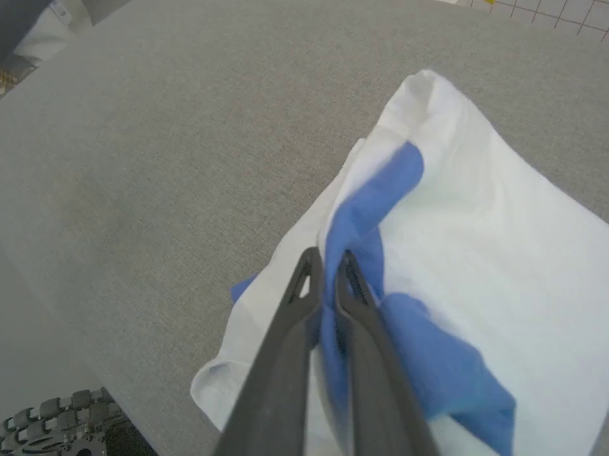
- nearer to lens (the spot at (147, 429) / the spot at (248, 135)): the spot at (147, 429)
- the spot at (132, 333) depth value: 21.1 cm
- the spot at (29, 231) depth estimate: 27.1 cm
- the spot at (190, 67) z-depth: 33.5 cm
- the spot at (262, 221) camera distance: 22.7 cm
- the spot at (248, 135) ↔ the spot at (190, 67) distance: 13.7 cm
